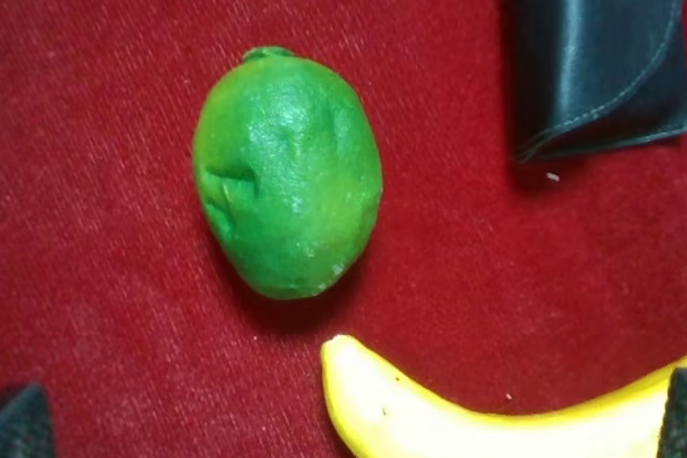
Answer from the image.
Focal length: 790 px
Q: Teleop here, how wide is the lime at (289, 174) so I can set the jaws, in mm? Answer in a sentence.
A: From the image, the width of the lime at (289, 174) is estimated at 60mm.
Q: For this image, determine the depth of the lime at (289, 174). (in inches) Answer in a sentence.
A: In camera coordinates, the lime at (289, 174) has a depth of 9.4in.
